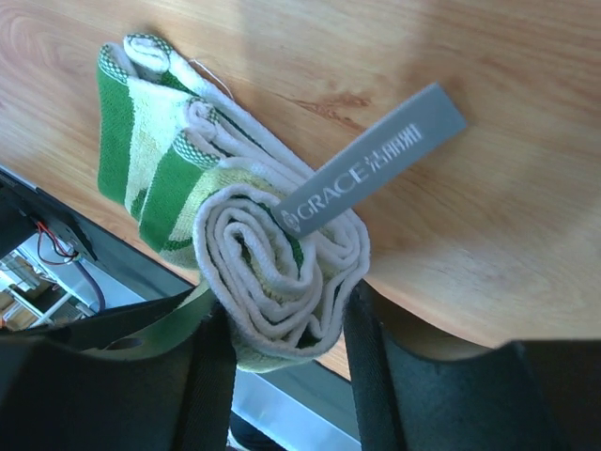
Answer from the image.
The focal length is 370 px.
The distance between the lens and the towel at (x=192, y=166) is 11.9 centimeters.
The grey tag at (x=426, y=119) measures 1.4 centimeters across.
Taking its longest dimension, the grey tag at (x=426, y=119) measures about 5.6 centimeters.
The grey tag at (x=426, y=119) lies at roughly 8.2 centimeters from the camera.
